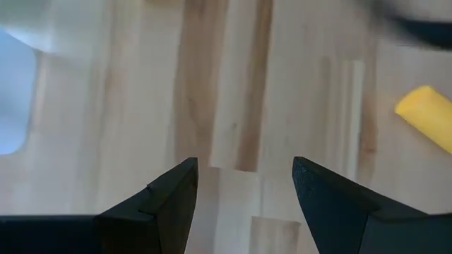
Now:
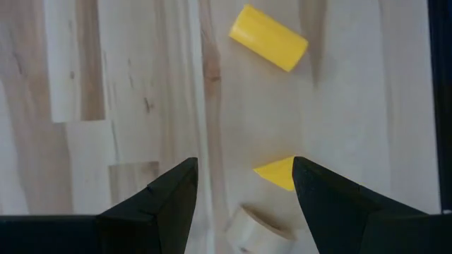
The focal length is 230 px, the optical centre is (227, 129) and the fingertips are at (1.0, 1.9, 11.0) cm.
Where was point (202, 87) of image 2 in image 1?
[355, 157]
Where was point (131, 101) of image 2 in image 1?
[283, 159]
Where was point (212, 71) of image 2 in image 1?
[368, 143]
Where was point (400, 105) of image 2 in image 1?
out of view
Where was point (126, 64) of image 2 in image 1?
[284, 125]
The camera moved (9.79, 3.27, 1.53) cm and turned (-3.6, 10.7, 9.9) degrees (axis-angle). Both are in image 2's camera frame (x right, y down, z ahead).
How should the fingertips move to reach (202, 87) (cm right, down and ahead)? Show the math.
Same point in image 1: (355, 157)
Lens distortion: small
Without the rotation = (355, 157) rotated by (3.6, -10.7, -9.9) degrees = (305, 124)
Disparity in x = 305 - 202 = 103 px
Pixels from centre = 305 - 227 = 78 px
Depth = (focal length * move right - pixels from centre * move ahead) / disparity = (230 * 9.79 - 78 * 1.53) / 103 = (2251.7 - 119.34) / 103 = 2132.36 / 103 = 20.7 cm
Right of the camera = (x - centre x) * depth / focal length = (202 - 227) * 20.7 / 230 = -2.2 cm
Down from the camera = (y - centre y) * depth / focal length = (87 - 129) * 20.7 / 230 = -3.8 cm
From the fingertips = (right, down, depth) - fingertips = (-2.2, -3.8, 20.7) - (1.0, 1.9, 11.0) = (-3.2, -5.7, 9.7) cm
Between the fingers? no
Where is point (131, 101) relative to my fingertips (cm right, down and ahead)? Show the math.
Same point in image 1: (283, 159)
Lens distortion: small
Without the rotation = (283, 159) rotated by (3.6, -10.7, -9.9) degrees = (242, 138)
Disparity in x = 242 - 131 = 111 px
Pixels from centre = 242 - 227 = 15 px
Depth = (focal length * move right - pixels from centre * move ahead) / disparity = (230 * 9.79 - 15 * 1.53) / 111 = (2251.7 - 22.95) / 111 = 2228.75 / 111 = 20.1 cm
Right of the camera = (x - centre x) * depth / focal length = (131 - 227) * 20.1 / 230 = -8.4 cm
Down from the camera = (y - centre y) * depth / focal length = (101 - 129) * 20.1 / 230 = -2.4 cm
From the fingertips = (right, down, depth) - fingertips = (-8.4, -2.4, 20.1) - (1.0, 1.9, 11.0) = (-9.4, -4.3, 9.1) cm
Between the fingers? no
